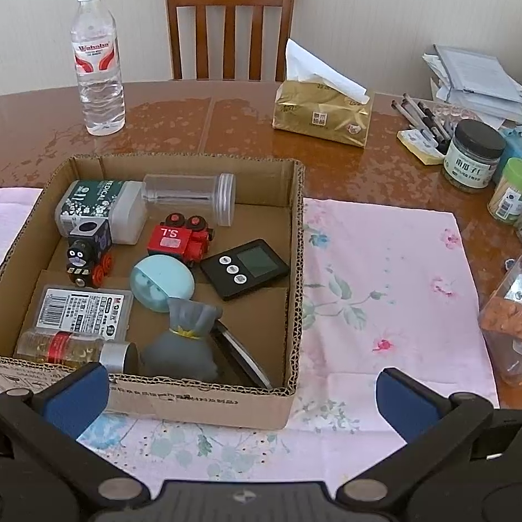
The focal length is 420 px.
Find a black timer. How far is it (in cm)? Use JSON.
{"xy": [245, 268], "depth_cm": 36.9}
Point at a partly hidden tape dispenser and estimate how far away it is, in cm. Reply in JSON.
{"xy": [239, 353], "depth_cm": 29.2}
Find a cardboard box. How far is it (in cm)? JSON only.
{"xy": [297, 281], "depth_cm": 30.1}
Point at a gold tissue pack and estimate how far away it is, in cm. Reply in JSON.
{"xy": [322, 113], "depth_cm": 51.6}
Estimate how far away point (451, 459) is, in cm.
6.5
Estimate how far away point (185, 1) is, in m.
1.01
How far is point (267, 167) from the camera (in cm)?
40.6
